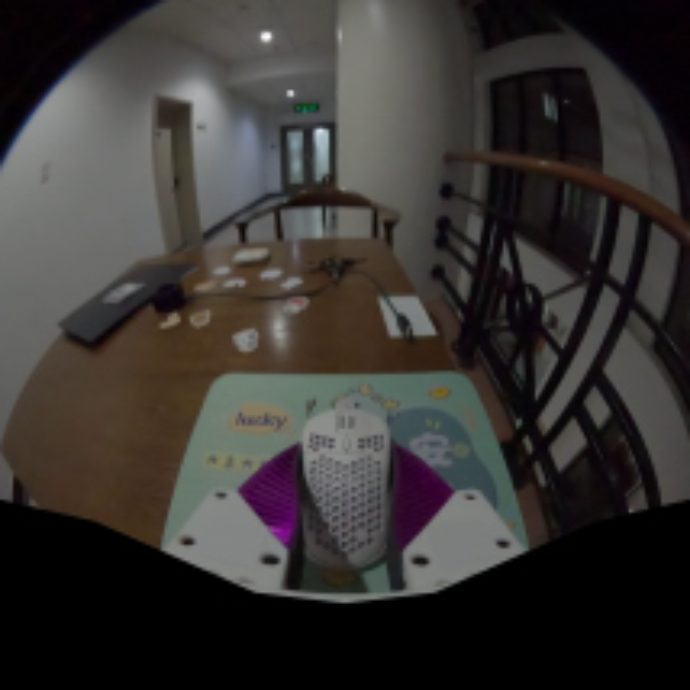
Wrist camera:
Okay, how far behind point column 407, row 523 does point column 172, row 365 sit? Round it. 20 centimeters
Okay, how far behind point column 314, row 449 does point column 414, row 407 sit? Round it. 10 centimeters
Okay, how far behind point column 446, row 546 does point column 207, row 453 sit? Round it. 13 centimeters
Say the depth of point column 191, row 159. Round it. 259 centimeters
